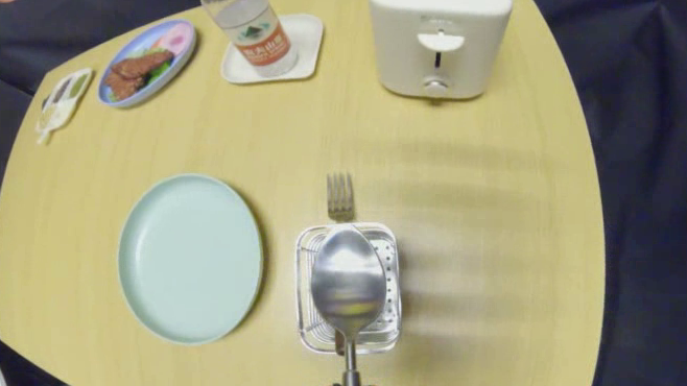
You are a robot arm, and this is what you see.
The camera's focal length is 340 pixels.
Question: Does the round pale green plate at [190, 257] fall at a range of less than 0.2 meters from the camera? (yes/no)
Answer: No

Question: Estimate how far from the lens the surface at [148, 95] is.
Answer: 0.434 meters

